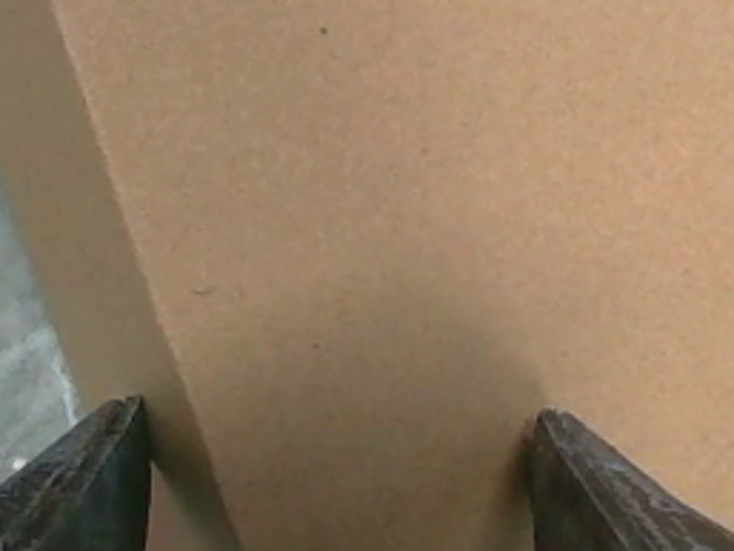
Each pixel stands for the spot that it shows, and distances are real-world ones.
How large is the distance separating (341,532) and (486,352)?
30 millimetres

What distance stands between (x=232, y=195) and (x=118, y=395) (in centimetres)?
4.0

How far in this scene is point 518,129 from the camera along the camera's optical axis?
0.493 ft

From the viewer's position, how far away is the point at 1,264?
0.18 m

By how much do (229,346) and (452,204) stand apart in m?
0.04

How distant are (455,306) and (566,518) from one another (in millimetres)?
33

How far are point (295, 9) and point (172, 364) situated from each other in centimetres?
4.6

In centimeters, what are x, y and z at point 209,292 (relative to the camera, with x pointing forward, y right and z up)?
(13.2, -1.9, -0.2)

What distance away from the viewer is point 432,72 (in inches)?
5.71

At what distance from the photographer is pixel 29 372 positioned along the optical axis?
0.583ft

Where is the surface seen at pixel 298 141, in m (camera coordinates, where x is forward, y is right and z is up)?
(0.137, -0.008, 0.016)

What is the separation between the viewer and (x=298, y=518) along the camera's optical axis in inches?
5.39

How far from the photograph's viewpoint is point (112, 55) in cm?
12.8

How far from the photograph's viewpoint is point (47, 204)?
156 mm

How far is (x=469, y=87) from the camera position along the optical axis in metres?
0.15

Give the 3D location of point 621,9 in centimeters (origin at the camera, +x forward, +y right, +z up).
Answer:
(15.7, 3.6, 3.7)

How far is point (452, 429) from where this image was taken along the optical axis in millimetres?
145
